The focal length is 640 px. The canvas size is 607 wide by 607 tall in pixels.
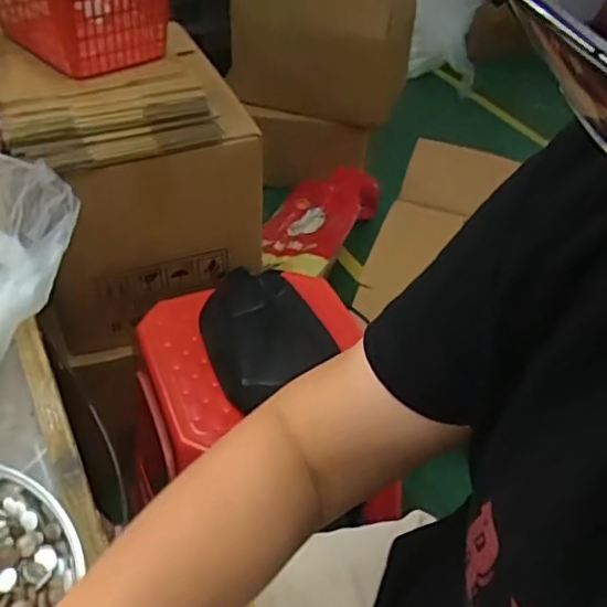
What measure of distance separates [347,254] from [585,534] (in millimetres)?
1380

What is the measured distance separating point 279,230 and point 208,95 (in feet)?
2.681

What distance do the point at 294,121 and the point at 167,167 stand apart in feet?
3.238

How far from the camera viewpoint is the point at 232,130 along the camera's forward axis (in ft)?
2.752

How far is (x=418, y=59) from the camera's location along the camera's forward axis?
2.302 metres

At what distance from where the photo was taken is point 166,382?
2.594ft

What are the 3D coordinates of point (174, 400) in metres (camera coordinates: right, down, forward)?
(-0.154, 0.116, 0.772)

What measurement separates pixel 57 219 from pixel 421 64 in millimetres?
2046

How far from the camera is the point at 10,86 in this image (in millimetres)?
729

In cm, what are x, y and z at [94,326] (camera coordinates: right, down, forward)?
(-30.8, 3.3, 94.9)

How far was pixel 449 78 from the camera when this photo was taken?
2.460 metres

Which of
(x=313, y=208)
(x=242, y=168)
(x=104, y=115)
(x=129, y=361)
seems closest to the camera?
(x=104, y=115)

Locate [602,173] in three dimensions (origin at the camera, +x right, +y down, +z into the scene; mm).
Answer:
(116, -50, 249)

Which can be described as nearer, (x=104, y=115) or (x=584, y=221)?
(x=584, y=221)

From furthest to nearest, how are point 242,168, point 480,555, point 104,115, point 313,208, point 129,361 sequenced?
1. point 313,208
2. point 129,361
3. point 242,168
4. point 104,115
5. point 480,555

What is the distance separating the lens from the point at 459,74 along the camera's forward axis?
8.089 feet

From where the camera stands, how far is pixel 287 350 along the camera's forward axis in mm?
783

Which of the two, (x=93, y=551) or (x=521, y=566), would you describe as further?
(x=93, y=551)

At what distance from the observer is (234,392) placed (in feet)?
2.540

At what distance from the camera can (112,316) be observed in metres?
0.948

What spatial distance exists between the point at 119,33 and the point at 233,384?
0.451 m

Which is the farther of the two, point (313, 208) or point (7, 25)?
point (313, 208)

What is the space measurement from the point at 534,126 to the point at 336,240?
808mm
